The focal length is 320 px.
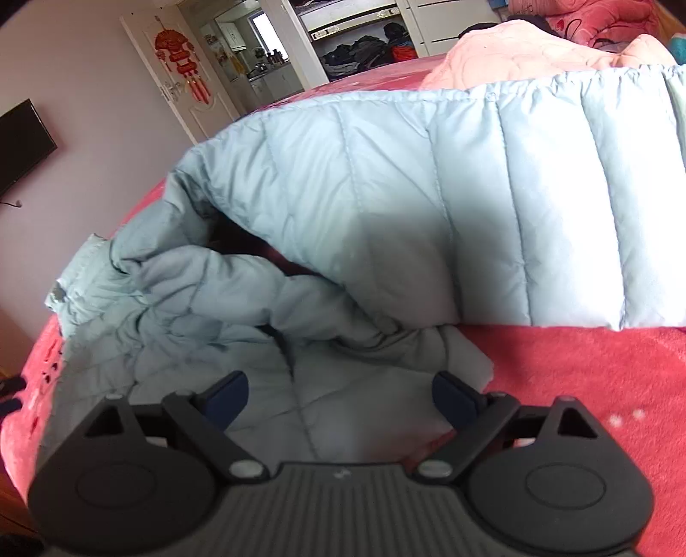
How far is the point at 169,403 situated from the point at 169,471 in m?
0.034

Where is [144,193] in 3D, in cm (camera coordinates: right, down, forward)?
(-136.2, -71.9, 175.3)

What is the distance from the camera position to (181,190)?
19.8 cm

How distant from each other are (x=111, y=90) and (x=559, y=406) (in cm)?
259.2

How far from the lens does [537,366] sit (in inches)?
5.34

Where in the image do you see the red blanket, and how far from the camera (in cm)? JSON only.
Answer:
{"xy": [579, 386], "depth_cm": 11.9}

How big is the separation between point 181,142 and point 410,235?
2.638 m

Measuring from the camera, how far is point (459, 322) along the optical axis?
182 mm

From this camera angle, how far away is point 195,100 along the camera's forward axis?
2.125 meters

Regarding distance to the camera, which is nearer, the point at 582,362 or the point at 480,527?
the point at 480,527

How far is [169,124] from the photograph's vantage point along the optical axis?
1955 millimetres

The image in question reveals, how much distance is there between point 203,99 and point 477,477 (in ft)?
10.213

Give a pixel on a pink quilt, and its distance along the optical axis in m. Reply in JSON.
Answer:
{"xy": [536, 56], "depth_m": 0.153}

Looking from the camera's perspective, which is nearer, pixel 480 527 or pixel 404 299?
pixel 480 527

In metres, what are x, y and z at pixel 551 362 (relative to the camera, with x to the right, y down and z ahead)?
(0.102, 0.031, 0.134)

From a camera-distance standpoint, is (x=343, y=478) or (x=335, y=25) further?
(x=335, y=25)

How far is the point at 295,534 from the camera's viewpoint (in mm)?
39

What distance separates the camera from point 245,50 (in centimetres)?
252.0

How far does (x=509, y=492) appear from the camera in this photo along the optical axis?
0.045m
